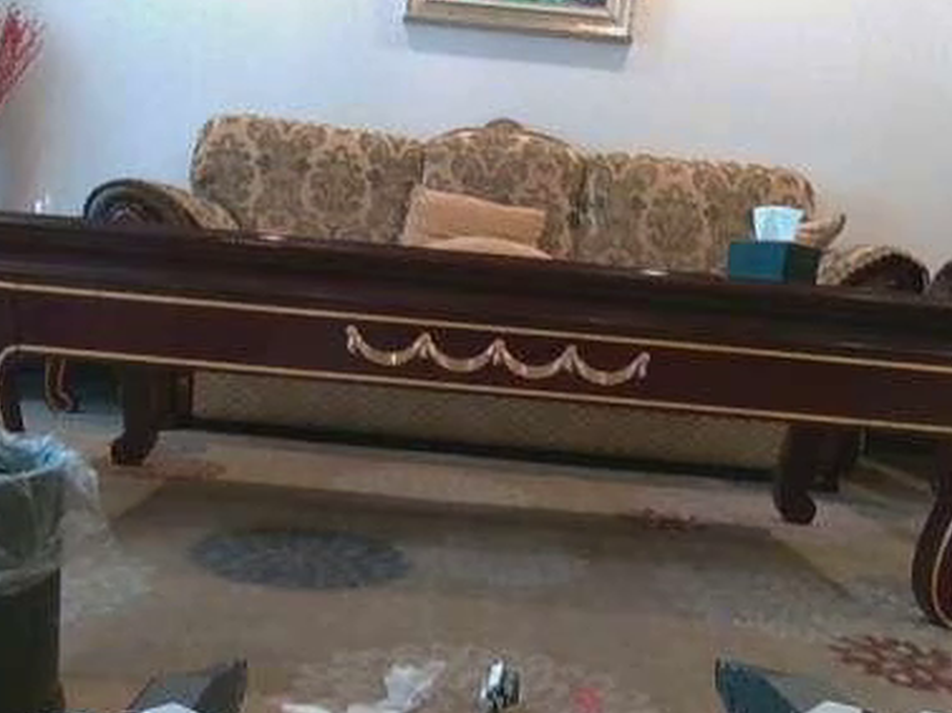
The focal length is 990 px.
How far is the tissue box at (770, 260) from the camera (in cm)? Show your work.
Actual size ≈ 16.2 cm
Edges: (729, 259), (817, 263)
Size in pixels = sqrt((817 - 729)^2 + (263 - 259)^2) = 88 px
Distance = focal length * actual size / size in pixels = 990 * 16.2 / 88 = 182.2 cm
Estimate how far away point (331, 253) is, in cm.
141.9
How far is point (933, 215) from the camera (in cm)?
353.0
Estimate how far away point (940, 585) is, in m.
1.551
